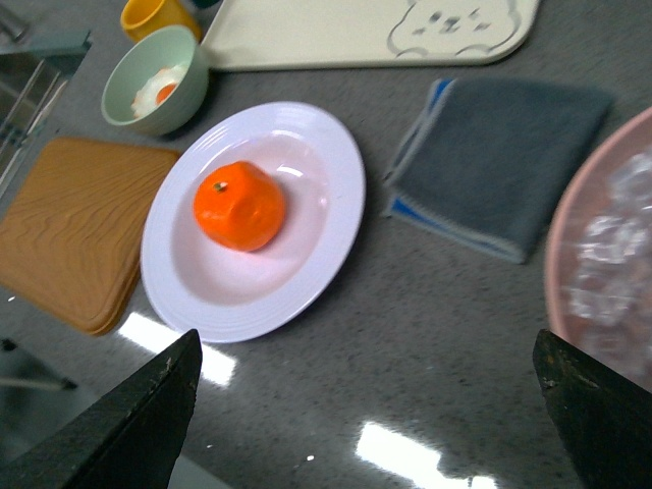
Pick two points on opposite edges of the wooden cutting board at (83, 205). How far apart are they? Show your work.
True size ≈ 22.0 cm
Opposite edges: (48, 311), (105, 142)
Apparent size = √((105 − 48)² + (311 − 142)²) = 178 px
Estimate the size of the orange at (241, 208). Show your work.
True size ≈ 7.5 cm
Opposite edges: (208, 175), (271, 238)
Apparent size = √((271 − 208)² + (238 − 175)²) = 89 px
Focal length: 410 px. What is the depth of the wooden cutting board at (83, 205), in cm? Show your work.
Distance = focal length × true size / apparent size = 410 × 22.0 / 178 = 50.7 cm
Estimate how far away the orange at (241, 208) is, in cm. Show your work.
Distance = focal length × true size / apparent size = 410 × 7.5 / 89 = 34.6 cm
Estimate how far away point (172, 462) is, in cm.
8.6
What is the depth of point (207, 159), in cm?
39.6
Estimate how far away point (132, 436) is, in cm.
7.0
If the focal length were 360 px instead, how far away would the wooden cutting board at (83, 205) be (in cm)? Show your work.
Distance = focal length × true size / apparent size = 360 × 22.0 / 178 = 44.5 cm
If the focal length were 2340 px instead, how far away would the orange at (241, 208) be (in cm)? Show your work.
Distance = focal length × true size / apparent size = 2340 × 7.5 / 89 = 197.2 cm
